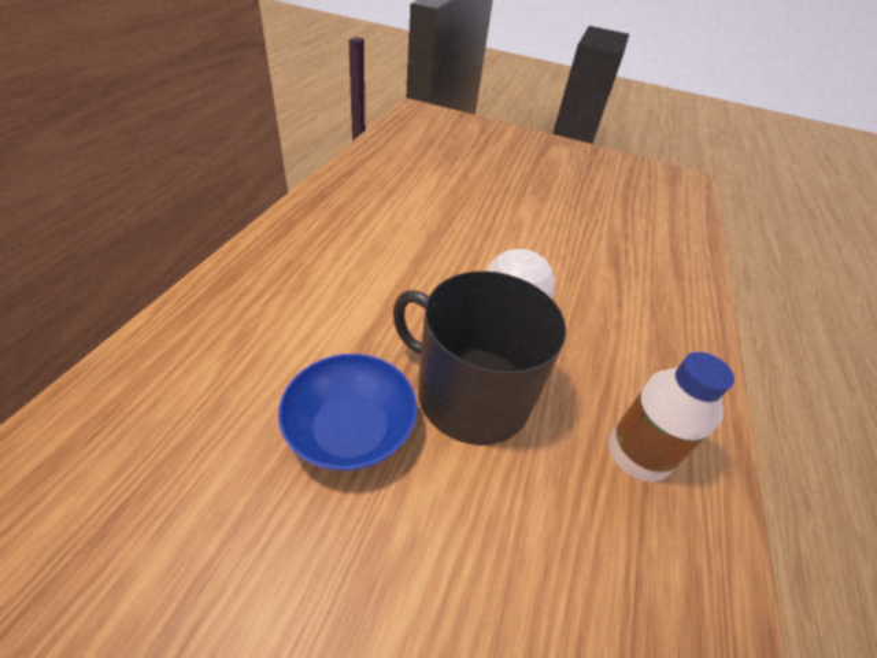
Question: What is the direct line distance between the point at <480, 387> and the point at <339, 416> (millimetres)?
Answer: 117 mm

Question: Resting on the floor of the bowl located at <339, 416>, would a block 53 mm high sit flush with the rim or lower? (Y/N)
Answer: N

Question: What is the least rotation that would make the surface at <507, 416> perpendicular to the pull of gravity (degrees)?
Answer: 89 deg

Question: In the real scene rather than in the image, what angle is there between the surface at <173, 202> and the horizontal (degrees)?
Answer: 90 deg

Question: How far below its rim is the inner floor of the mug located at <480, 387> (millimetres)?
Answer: 88 mm

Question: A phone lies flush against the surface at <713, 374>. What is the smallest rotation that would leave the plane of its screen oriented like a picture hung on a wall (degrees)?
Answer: 90 deg

